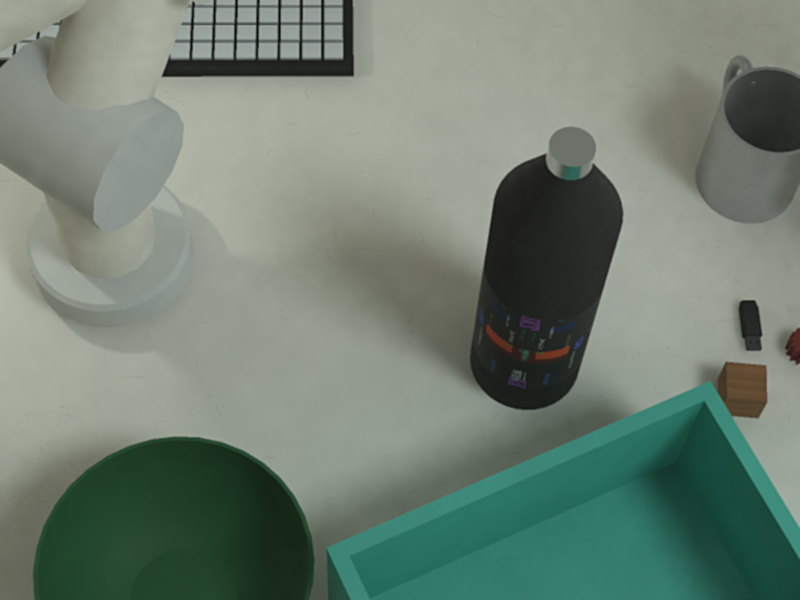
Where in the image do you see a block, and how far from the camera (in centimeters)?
[743, 388], 125.9 centimeters

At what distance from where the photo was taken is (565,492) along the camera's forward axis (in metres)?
1.20

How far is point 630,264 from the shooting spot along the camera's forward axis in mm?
1344

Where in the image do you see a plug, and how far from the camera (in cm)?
[750, 324], 131.1 cm

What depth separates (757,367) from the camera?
4.160ft

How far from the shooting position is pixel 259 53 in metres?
1.41

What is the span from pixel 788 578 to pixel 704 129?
43.8 centimetres

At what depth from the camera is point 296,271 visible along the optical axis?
1.33m

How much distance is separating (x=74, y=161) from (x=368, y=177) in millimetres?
324

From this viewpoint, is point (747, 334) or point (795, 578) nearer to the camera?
point (795, 578)

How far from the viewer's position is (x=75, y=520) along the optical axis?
117.4 cm

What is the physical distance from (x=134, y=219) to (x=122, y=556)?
0.25 metres

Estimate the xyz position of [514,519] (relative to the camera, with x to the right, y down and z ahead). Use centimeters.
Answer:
(8.4, 16.1, 119.7)

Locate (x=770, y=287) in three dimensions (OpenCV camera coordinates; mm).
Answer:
(305, -10, 1338)

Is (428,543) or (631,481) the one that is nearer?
(428,543)

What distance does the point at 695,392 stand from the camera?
45.64 inches

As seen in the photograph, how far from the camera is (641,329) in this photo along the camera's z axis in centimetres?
131.7

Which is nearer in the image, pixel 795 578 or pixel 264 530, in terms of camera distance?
pixel 795 578

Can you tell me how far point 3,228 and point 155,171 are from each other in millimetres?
224
